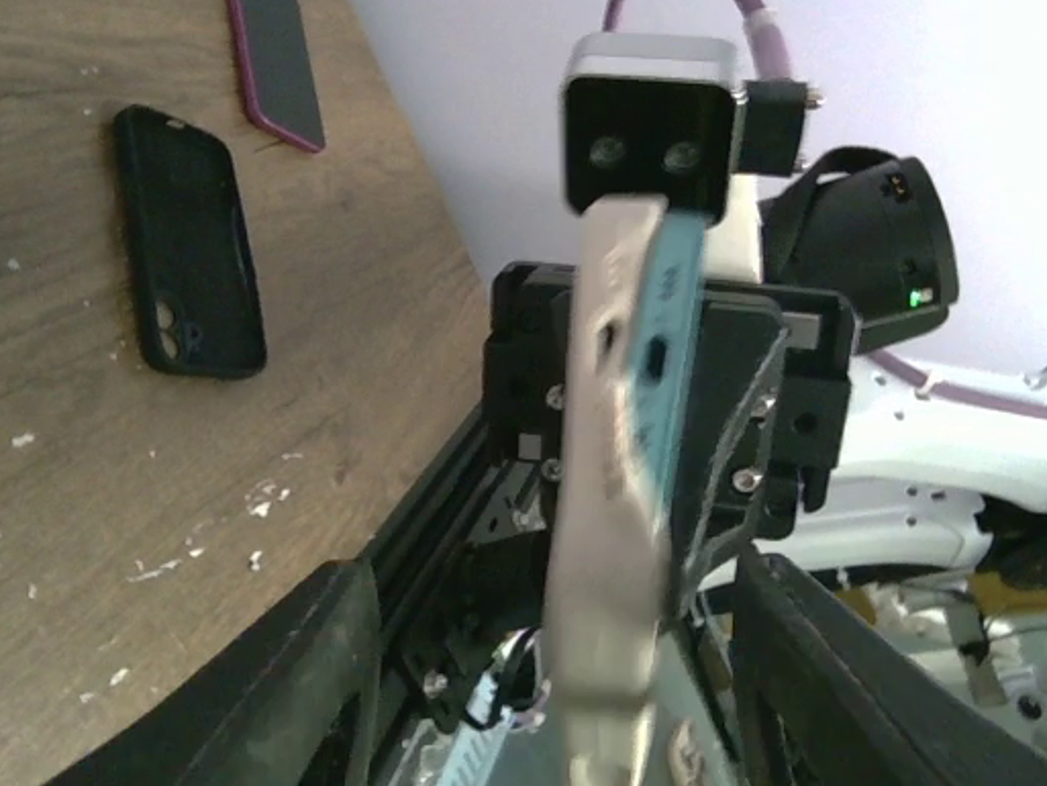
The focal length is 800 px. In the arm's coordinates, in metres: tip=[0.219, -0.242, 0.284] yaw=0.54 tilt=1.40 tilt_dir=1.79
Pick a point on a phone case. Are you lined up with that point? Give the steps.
Phone case: at (184, 223)
Going straight down, the gripper lands: left of the picture
Gap right in the picture ≈ 0.061 m
Gap up in the picture ≈ 0.299 m
Picture right, in the arm's axes = (cos(yaw), sin(yaw)) = (cos(0.54), sin(0.54)) = (0.858, 0.514)
Picture up, in the arm's axes = (-sin(yaw), cos(yaw)) = (-0.514, 0.858)
Move = gap right × picture right + gap up × picture up = 0.061 × (0.858, 0.514) + 0.299 × (-0.514, 0.858) = (-0.101, 0.288) m
New position = tip + move = (0.219, -0.242) + (-0.101, 0.288) = (0.118, 0.046) m
Distance to move = √((-0.101)² + 0.288²) = 0.305 m
Lined up (within 0.02 m)? 0.305 ≥ 0.02, so no
